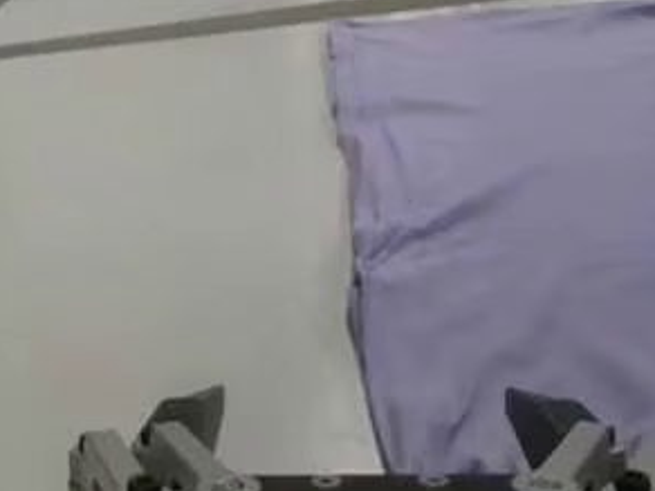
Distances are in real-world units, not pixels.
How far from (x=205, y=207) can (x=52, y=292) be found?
8.8 centimetres

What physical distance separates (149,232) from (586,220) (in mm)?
209

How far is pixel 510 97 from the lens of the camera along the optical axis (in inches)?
17.53

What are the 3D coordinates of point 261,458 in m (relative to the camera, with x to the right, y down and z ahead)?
(-0.022, 0.071, 0.248)

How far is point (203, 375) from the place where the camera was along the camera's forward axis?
28.3cm

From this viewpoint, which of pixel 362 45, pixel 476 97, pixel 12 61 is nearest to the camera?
pixel 476 97

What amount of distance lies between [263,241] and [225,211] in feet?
0.120

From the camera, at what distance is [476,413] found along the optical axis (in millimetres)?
251

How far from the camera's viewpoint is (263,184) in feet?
1.304

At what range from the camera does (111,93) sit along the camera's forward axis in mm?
530

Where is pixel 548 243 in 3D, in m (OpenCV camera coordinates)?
(0.096, -0.001, 0.323)

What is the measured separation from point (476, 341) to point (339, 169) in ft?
0.506

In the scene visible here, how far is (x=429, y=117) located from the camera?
0.436 meters

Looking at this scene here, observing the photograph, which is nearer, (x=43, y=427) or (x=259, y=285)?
(x=43, y=427)

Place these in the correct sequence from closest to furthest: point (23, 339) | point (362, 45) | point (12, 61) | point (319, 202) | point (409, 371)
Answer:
point (409, 371) → point (23, 339) → point (319, 202) → point (362, 45) → point (12, 61)

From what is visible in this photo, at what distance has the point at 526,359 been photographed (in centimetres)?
26.8

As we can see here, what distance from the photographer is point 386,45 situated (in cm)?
53.3

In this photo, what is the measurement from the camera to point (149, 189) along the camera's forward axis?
0.407m

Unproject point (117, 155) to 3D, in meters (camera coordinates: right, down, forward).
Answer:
(-0.127, -0.054, 0.446)

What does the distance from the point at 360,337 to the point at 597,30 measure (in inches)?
13.58

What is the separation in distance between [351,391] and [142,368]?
0.276ft

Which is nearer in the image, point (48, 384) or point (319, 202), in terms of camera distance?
point (48, 384)

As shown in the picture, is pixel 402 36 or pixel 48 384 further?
pixel 402 36
